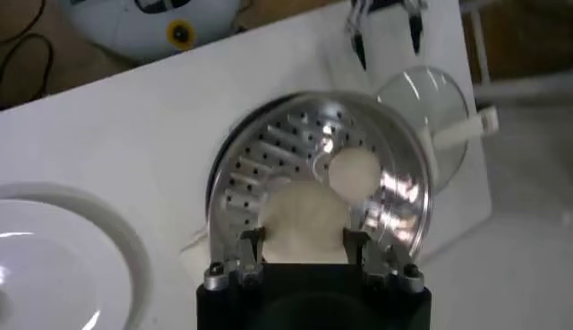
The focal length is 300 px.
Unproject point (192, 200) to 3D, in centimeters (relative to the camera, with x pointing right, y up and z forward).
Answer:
(-17.0, -5.5, 51.6)

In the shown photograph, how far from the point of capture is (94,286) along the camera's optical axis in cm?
47.6

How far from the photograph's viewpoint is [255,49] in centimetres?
52.0

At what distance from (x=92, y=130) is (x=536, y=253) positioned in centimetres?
90.5

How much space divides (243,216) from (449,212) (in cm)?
56.0

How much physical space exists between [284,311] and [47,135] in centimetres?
47.9

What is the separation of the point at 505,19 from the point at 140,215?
1.92m

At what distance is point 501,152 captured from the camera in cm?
119.9

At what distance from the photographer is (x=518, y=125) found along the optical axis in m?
1.18

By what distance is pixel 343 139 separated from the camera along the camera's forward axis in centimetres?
42.4

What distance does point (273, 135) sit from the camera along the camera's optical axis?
38.9cm

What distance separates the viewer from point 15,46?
91.6cm

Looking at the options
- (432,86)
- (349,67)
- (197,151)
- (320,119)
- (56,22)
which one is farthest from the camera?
(56,22)

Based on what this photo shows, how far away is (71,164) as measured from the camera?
44.7 cm

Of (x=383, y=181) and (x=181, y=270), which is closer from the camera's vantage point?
(x=383, y=181)

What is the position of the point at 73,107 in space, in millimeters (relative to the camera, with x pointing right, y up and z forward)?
(-321, 91, 438)

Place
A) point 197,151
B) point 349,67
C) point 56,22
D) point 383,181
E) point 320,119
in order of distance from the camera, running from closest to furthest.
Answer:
point 320,119, point 383,181, point 197,151, point 349,67, point 56,22

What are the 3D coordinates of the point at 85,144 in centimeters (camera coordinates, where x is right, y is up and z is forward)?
(-31.2, 3.6, 45.0)

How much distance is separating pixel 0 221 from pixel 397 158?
57.1 centimetres

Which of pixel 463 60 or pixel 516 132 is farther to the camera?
pixel 516 132

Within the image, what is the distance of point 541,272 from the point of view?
0.60 m

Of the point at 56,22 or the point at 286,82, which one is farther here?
the point at 56,22

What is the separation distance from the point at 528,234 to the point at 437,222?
8.94 inches
